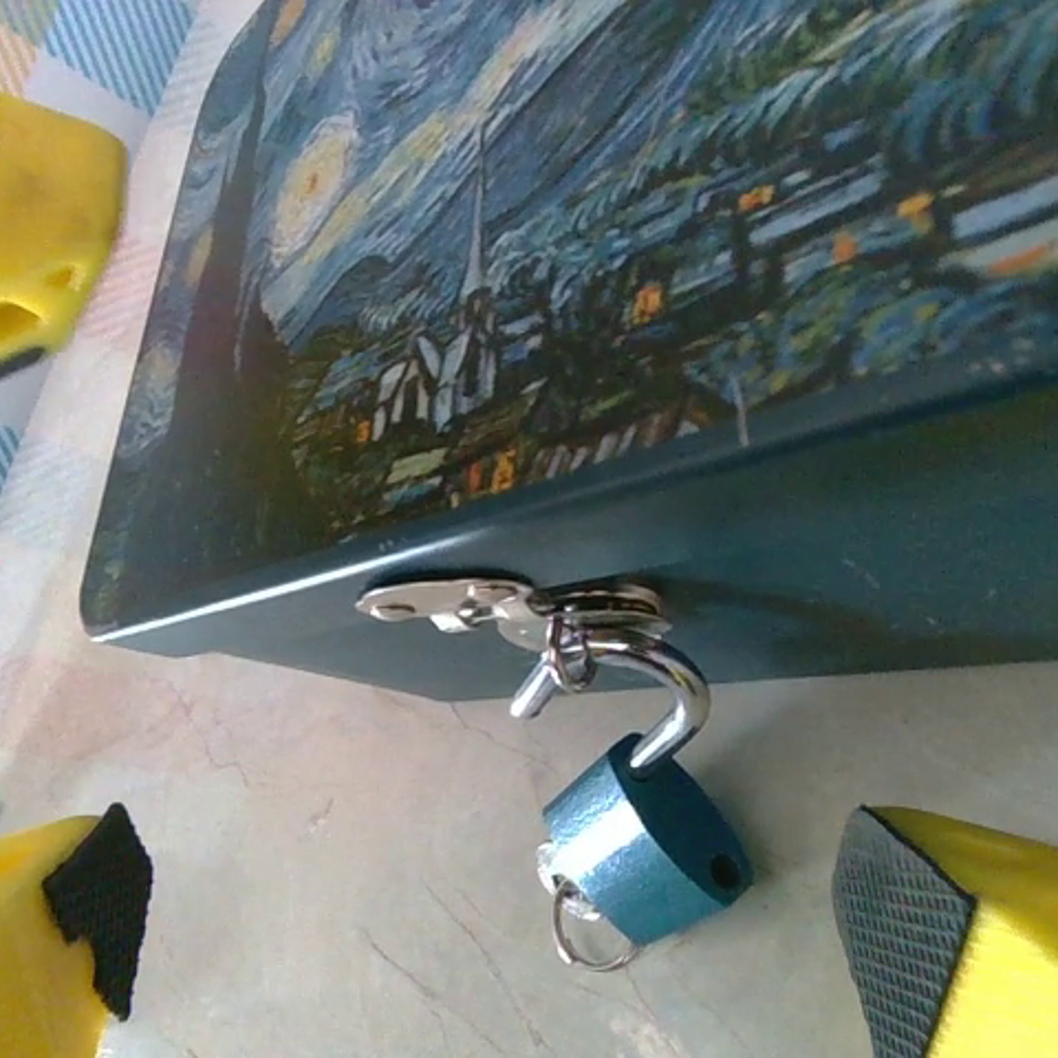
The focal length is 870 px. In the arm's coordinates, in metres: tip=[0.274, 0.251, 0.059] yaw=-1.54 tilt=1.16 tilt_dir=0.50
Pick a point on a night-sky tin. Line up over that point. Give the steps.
Night-sky tin: pixel (702, 267)
Where the gripper would land: (653, 880)
Offset right in the image ≈ 0.049 m
Offset up in the image ≈ 0.032 m
Image right, in the arm's axes = (cos(yaw), sin(yaw)) = (cos(-1.54), sin(-1.54)) = (0.031, -1.000)
Image up, in the arm's axes = (-sin(yaw), cos(yaw)) = (1.000, 0.031)
Move = offset right × image right + offset up × image up = 0.049 × (0.031, -1.000) + 0.032 × (1.000, 0.031) = (0.034, -0.048) m
New position = tip + move = (0.274, 0.251) + (0.034, -0.048) = (0.308, 0.203) m
Distance to move = √(0.034² + (-0.048)²) = 0.059 m
Lined up already (within 0.02 m)? 0.059 ≥ 0.02, so no
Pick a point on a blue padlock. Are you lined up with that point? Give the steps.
Blue padlock: pixel (644, 834)
Where the gripper would land: (653, 880)
Offset right in the image ≈ 0.001 m
Offset up in the image ≈ 0.005 m
Image right, in the arm's axes = (cos(yaw), sin(yaw)) = (cos(-1.54), sin(-1.54)) = (0.031, -1.000)
Image up, in the arm's axes = (-sin(yaw), cos(yaw)) = (1.000, 0.031)
Move = offset right × image right + offset up × image up = 0.001 × (0.031, -1.000) + 0.005 × (1.000, 0.031) = (0.005, -0.001) m
New position = tip + move = (0.274, 0.251) + (0.005, -0.001) = (0.279, 0.250) m
Distance to move = √(0.005² + (-0.001)²) = 0.005 m
Lined up (within 0.02 m)? 0.005 < 0.02, so yes
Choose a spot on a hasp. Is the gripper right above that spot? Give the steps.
Hasp: pixel (481, 600)
Where the gripper would land: (653, 880)
Offset right in the image ≈ 0.015 m (as if seen from straight overhead; perspective puts the point's pixel left of the landing spot)
Offset up in the image ≈ 0.022 m
Image right, in the arm's axes = (cos(yaw), sin(yaw)) = (cos(-1.54), sin(-1.54)) = (0.031, -1.000)
Image up, in the arm's axes = (-sin(yaw), cos(yaw)) = (1.000, 0.031)
Move = offset right × image right + offset up × image up = 0.015 × (0.031, -1.000) + 0.022 × (1.000, 0.031) = (0.022, -0.014) m
New position = tip + move = (0.274, 0.251) + (0.022, -0.014) = (0.296, 0.237) m
Distance to move = √(0.022² + (-0.014)²) = 0.026 m
Lined up (within 0.02 m)? 0.026 ≥ 0.02, so no
